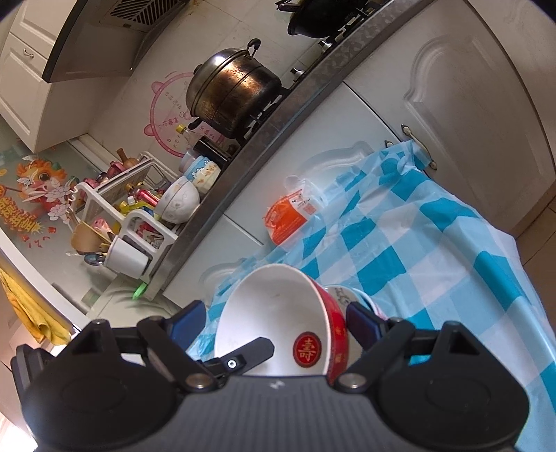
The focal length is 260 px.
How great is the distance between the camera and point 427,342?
77 mm

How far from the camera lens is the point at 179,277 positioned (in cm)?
74.1

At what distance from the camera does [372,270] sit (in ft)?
0.93

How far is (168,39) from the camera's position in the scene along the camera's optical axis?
2.552 feet

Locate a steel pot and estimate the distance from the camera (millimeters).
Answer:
(229,94), 598 millimeters

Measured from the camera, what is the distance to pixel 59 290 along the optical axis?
601mm

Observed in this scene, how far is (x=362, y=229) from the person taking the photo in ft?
1.16

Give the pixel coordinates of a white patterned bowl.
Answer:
(342,296)

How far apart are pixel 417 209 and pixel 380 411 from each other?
267 mm

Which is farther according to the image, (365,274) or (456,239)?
(365,274)

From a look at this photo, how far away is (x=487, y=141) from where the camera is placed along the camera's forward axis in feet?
1.40

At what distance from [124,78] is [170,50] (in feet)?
0.89

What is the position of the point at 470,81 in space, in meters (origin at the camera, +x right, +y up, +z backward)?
(0.426, 0.355, -0.364)

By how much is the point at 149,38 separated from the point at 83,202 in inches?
29.85

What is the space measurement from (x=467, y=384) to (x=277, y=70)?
1.07m

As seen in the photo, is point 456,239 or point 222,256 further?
point 222,256

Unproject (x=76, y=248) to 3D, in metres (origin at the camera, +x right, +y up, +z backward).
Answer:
(-0.562, -0.014, -0.571)

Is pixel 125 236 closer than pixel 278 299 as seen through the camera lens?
No

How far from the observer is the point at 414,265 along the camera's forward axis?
9.14 inches
